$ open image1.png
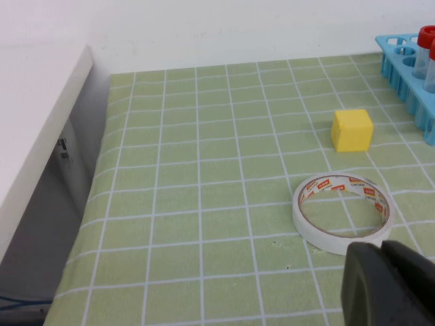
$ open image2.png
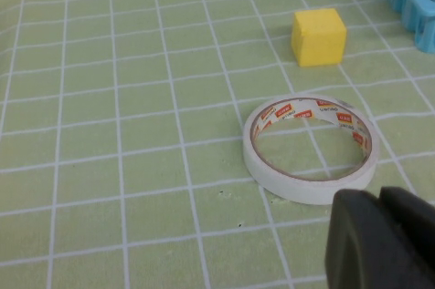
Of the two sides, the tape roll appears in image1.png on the right.
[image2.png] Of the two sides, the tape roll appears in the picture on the right.
